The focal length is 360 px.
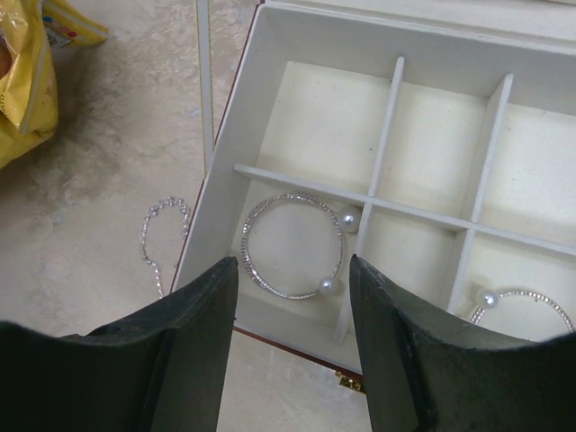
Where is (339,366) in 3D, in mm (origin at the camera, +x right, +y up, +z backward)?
(21, -68, -166)

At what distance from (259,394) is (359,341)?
14.2cm

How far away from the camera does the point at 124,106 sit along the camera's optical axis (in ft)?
0.895

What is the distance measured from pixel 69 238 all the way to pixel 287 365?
0.645 ft

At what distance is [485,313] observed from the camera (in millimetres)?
204

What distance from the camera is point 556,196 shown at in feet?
0.654

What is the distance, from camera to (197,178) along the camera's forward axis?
10.06 inches

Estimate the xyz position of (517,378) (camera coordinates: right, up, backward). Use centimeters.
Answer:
(2.7, -1.9, -4.2)

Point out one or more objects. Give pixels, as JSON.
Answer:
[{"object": "hoop", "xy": [292, 245]}]

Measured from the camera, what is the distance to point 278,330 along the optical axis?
0.184 meters

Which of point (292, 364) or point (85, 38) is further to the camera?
point (85, 38)

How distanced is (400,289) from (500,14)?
0.142 meters

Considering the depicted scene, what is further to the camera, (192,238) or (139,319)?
(192,238)

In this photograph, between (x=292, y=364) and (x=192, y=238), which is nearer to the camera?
(x=192, y=238)

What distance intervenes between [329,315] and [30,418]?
0.200 m

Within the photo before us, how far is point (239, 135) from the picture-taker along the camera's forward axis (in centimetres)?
20.5

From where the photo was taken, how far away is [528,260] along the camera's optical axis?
0.660ft

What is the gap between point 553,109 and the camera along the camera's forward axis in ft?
0.655
